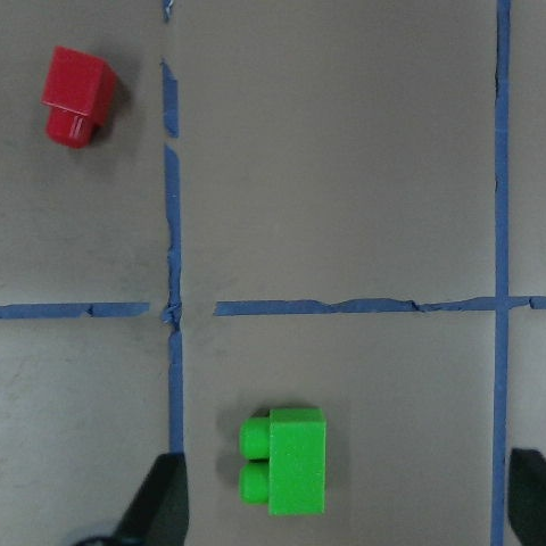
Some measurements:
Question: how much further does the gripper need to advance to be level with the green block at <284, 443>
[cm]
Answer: That'd be 18.4 cm.

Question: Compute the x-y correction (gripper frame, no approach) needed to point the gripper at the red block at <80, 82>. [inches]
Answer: The alignment correction needed for the red block at <80, 82> in the end effector's frame is 6.0 in to the left and 6.2 in up.

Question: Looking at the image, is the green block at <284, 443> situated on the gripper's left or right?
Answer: Left!

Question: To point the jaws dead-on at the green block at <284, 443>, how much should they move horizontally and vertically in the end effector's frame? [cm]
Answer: Move 2.6 cm to the left and 7.6 cm down.

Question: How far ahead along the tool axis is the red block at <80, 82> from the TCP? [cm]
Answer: 18.6 cm along the approach axis.

